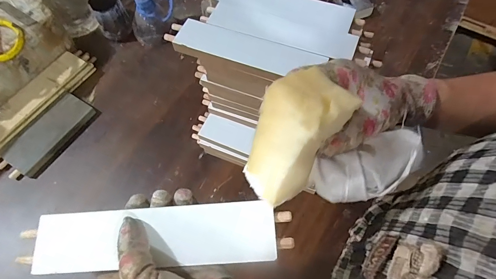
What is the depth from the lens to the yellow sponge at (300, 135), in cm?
22.8
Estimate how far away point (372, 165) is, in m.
0.232
